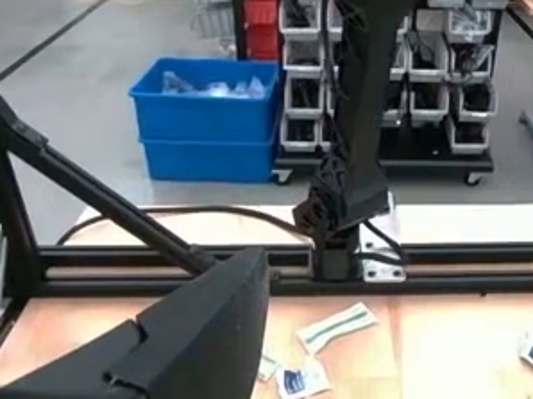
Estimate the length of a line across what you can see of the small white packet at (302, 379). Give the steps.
True size ≈ 4.6 cm
Endpoints: (280, 387), (324, 372)
Size in pixels = √((324 − 280)² + (387 − 372)²) = 46 px
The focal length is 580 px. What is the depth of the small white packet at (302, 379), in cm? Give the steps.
Distance from the camera = focal length × true size ÷ size in pixels = 580 × 4.6 ÷ 46 = 58.0 cm
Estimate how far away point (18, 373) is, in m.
0.581
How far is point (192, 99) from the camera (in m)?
2.278
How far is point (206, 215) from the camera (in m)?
0.816
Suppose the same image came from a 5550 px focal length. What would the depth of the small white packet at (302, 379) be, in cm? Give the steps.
Distance from the camera = focal length × true size ÷ size in pixels = 5550 × 4.6 ÷ 46 = 555.0 cm
